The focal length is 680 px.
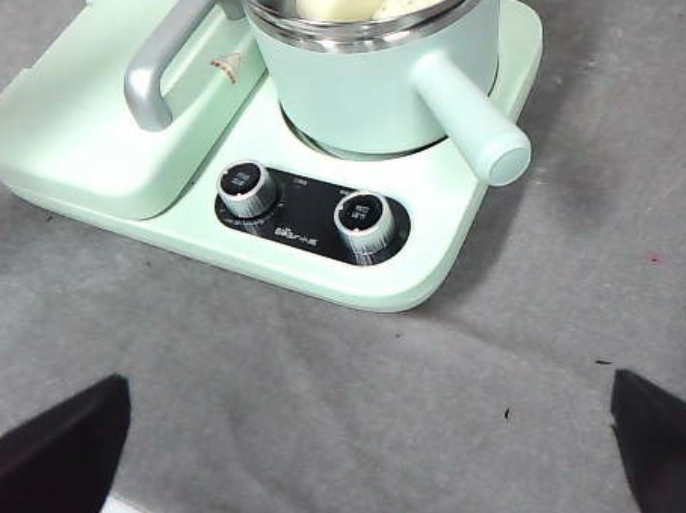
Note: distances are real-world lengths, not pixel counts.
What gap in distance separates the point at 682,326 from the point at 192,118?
328 mm

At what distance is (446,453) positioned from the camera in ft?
1.255

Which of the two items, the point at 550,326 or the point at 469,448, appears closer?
the point at 469,448

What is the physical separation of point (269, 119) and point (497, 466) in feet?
0.884

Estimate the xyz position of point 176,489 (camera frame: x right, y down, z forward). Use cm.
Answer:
(-9.8, 13.7, 41.2)

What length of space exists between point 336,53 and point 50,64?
0.856 feet

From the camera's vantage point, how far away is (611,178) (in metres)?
0.446

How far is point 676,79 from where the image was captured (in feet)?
1.555

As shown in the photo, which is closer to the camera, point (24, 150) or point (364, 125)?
point (364, 125)

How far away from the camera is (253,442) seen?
415mm

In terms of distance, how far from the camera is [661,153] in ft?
1.464

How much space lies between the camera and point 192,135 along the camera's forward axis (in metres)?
0.452

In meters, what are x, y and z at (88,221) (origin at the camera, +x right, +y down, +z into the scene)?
(-0.179, -0.025, 0.488)

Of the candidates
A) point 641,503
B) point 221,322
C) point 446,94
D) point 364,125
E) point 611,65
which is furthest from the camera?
point 611,65

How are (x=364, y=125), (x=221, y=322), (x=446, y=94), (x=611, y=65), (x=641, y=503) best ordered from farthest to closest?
(x=611, y=65)
(x=221, y=322)
(x=364, y=125)
(x=446, y=94)
(x=641, y=503)

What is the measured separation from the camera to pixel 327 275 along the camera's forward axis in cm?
39.9

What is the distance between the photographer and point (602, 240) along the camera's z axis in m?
0.425

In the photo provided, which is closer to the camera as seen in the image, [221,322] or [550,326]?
[550,326]

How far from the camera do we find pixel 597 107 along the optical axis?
479 mm

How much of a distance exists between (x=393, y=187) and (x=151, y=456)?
221 millimetres

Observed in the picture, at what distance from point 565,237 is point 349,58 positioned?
0.182 meters

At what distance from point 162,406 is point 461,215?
0.224 metres

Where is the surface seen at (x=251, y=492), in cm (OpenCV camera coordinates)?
(-5.2, 13.6, 40.0)
